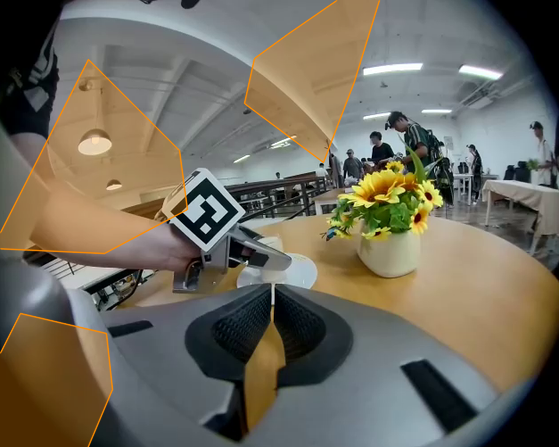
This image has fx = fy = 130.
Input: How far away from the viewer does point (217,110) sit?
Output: 2.96 m.
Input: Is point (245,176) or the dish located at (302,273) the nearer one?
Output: The dish located at (302,273).
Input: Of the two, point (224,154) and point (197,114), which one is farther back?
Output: Point (224,154).
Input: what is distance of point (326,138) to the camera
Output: 3.33 m.
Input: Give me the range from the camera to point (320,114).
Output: 3.01 m.
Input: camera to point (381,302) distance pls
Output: 0.14 m.
